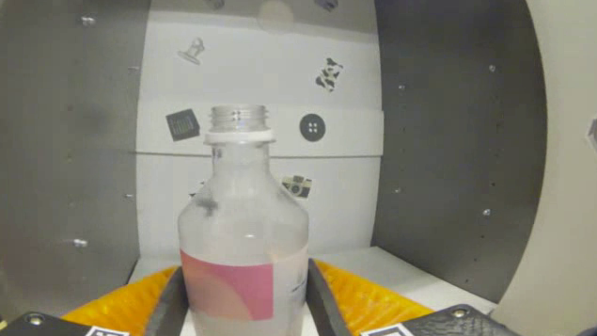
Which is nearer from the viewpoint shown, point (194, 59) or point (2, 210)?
point (2, 210)

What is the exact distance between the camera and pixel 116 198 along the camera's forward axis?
284mm

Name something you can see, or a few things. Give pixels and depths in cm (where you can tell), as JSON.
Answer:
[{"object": "pale cabinet floor", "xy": [399, 271], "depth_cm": 39.4}, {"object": "bottle", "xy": [243, 252], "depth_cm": 10.9}, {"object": "dark side walls", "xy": [60, 130]}, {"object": "back panel", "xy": [258, 55], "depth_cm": 41.9}]

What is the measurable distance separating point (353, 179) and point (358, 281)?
37.6cm

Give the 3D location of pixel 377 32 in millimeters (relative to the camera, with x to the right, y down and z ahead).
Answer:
(152, -266, 479)

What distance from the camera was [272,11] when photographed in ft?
1.368

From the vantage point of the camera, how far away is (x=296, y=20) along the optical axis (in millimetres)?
433

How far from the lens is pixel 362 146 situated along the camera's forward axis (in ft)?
1.605

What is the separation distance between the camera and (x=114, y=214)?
0.279m

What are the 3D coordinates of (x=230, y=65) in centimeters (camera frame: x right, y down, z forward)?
(-9.7, -16.9, 40.7)

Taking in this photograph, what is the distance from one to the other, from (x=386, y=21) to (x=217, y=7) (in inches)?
11.15

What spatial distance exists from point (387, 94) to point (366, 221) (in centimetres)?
24.3

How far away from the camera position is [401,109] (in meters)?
0.434

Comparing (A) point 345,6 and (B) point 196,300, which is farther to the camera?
(A) point 345,6

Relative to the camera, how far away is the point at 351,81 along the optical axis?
47.3cm

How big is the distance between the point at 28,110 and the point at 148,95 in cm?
28.5

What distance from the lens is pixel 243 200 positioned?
0.116 meters

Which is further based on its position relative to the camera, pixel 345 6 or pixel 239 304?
pixel 345 6
